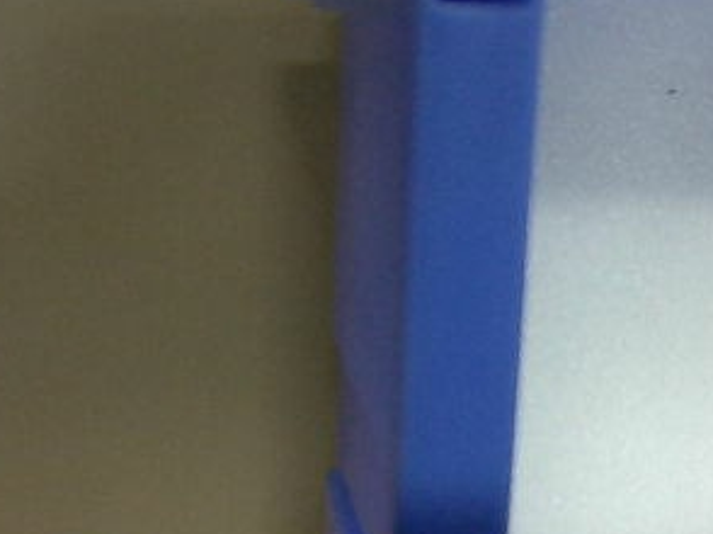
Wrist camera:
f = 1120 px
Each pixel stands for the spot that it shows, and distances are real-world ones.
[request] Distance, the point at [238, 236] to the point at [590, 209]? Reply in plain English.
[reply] The 3D distance between the point at [238, 236] and the point at [590, 209] comes to 9.9 cm.
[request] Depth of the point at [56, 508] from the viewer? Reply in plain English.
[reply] The point at [56, 508] sits 29.5 cm from the camera.
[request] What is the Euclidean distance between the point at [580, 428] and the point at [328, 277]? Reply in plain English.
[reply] The straight-line distance between the point at [580, 428] and the point at [328, 277] is 8.2 cm.
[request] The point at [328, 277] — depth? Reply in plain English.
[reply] The depth at the point at [328, 277] is 29.0 cm.
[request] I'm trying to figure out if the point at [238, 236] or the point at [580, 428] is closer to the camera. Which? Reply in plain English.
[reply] Between the point at [238, 236] and the point at [580, 428], the lens is nearest to the point at [580, 428].
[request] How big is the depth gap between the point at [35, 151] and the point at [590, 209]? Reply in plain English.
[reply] The distance from the camera to the point at [35, 151] exceeds that to the point at [590, 209] by 5.5 cm.
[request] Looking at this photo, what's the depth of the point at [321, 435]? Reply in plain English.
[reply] The camera is separated from the point at [321, 435] by 29.7 cm.
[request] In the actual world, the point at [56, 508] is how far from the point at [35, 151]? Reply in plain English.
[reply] Between the point at [56, 508] and the point at [35, 151], the distance is 9.3 cm.
